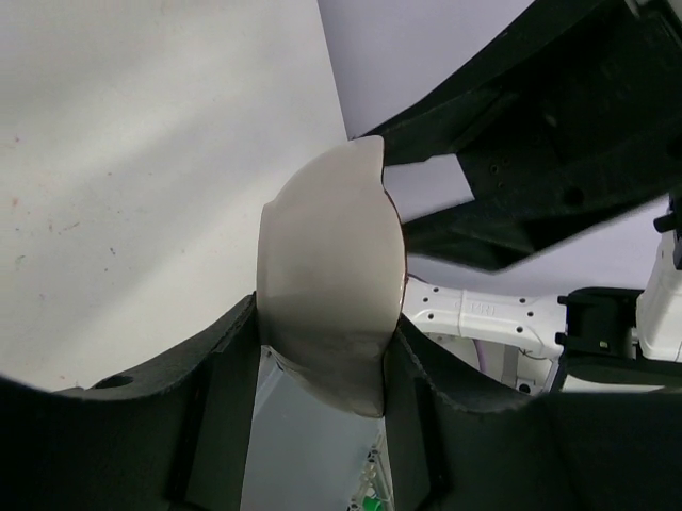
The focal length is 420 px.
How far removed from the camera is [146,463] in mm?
60

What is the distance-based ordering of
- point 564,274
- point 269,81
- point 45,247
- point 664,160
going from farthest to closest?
1. point 564,274
2. point 269,81
3. point 45,247
4. point 664,160

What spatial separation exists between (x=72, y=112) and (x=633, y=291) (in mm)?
556

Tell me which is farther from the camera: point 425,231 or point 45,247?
point 45,247

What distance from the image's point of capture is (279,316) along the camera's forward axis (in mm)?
117

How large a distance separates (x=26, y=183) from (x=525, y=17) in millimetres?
315

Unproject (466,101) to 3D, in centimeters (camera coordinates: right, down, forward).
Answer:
(5.2, -6.4, 16.9)

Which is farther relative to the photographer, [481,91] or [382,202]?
[481,91]

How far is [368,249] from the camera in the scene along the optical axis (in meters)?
0.110

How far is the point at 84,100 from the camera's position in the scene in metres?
0.314

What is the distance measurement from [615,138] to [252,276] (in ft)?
1.369

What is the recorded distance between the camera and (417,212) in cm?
81.2

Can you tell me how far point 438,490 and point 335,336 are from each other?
0.164 feet

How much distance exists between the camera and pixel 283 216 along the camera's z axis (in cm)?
12.9

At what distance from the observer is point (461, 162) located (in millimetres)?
217

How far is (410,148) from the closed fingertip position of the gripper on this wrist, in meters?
0.089

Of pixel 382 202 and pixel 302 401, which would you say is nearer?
pixel 382 202

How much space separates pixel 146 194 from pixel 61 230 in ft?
0.265

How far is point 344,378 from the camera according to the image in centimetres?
11.7

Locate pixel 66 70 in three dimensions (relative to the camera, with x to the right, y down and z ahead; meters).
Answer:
(-0.199, -0.137, 0.301)

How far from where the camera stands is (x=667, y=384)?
40.6 centimetres

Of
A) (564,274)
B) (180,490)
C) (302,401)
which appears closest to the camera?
(180,490)

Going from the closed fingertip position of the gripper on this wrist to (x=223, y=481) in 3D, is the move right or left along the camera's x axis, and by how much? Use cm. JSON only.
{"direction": "left", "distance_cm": 2.1}

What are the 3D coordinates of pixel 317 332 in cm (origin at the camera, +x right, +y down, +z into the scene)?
(-0.6, 2.0, 11.3)

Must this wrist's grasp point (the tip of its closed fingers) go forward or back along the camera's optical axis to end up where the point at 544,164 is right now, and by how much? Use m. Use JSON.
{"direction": "forward", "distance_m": 0.031}

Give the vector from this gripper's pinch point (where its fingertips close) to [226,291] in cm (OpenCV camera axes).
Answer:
(-12.1, 1.9, 32.0)

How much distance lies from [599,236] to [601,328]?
0.346m
